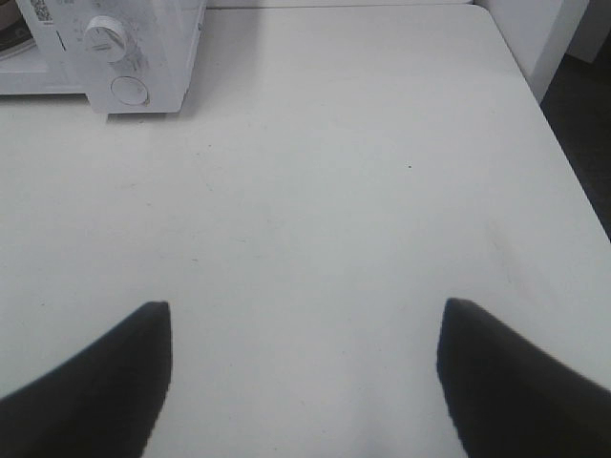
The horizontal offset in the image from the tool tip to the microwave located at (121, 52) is 15.9 cm left.
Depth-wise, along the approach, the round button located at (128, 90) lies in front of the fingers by 40.3 cm.
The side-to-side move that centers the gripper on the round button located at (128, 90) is 17.2 cm left.
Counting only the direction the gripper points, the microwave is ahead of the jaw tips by 36.2 cm.
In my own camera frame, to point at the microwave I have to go up.
